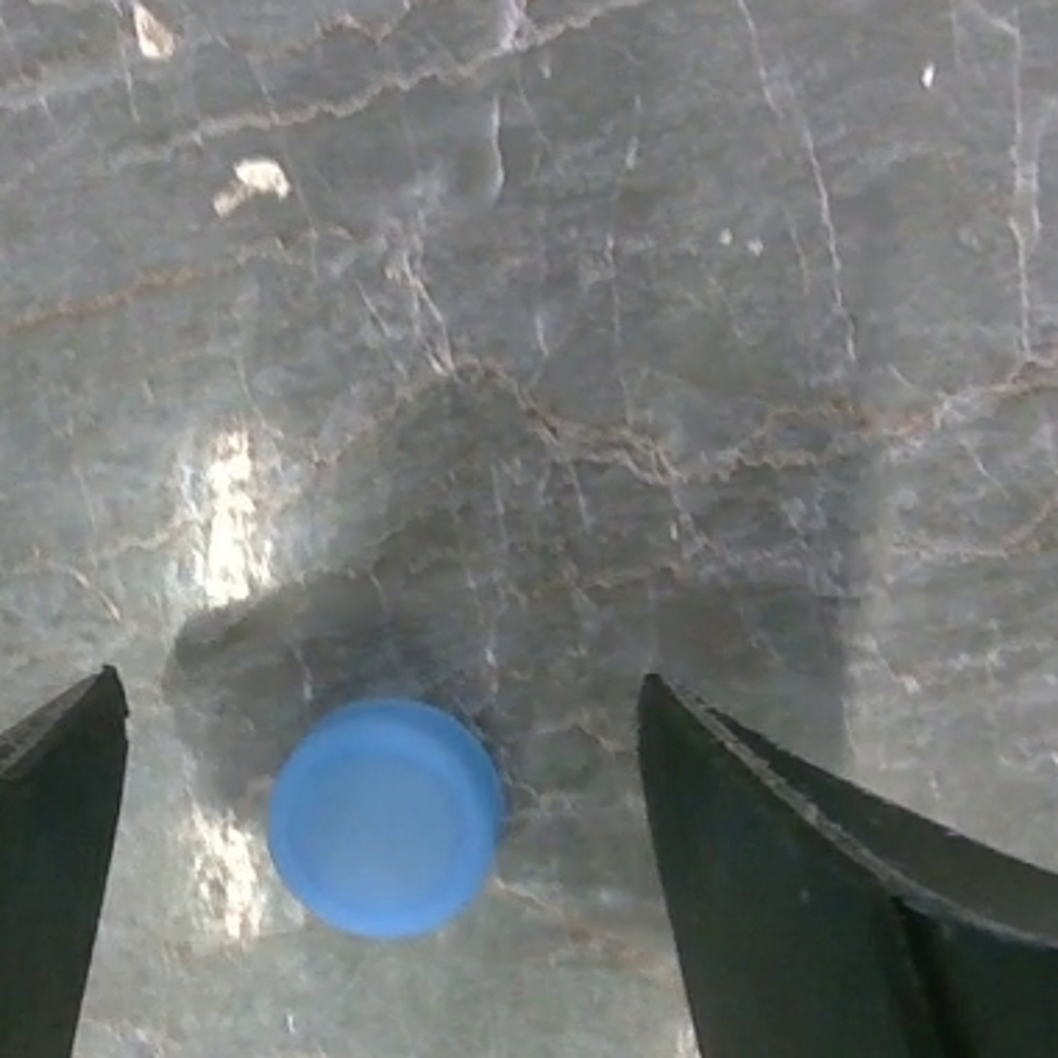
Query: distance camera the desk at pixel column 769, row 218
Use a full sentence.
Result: The z-distance from the camera to the desk is 14.2 cm.
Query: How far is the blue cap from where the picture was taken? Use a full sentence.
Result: Looking through the camera, the blue cap is about 15.4 cm away.
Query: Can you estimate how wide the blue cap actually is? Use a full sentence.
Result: Width-wise, the blue cap comes in at 3.3 cm.
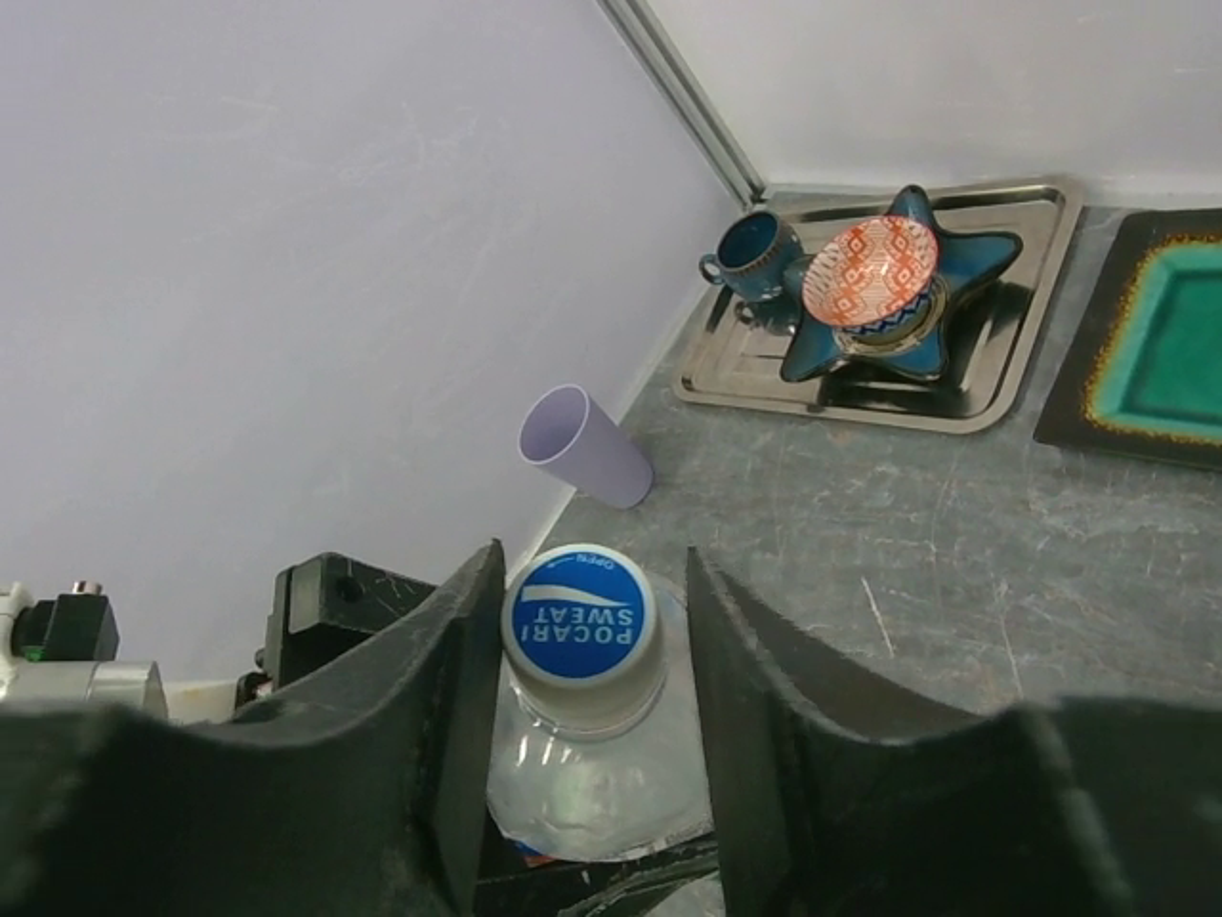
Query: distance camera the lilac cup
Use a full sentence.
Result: The z-distance from the camera to the lilac cup is 69.1 cm.
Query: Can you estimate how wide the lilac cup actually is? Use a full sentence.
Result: Width-wise, the lilac cup comes in at 7.7 cm.
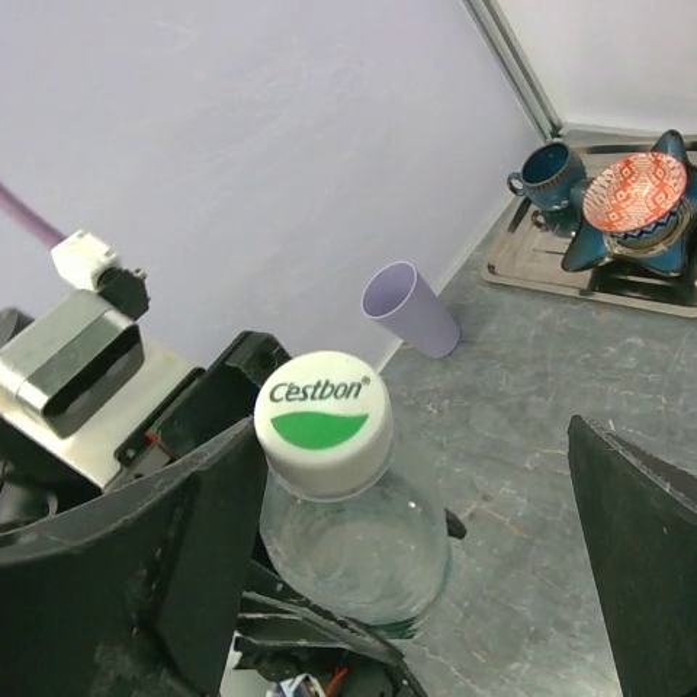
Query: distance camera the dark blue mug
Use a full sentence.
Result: The z-distance from the camera to the dark blue mug is 79.5 cm.
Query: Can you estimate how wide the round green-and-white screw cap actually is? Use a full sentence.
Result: Width-wise, the round green-and-white screw cap comes in at 3.1 cm.
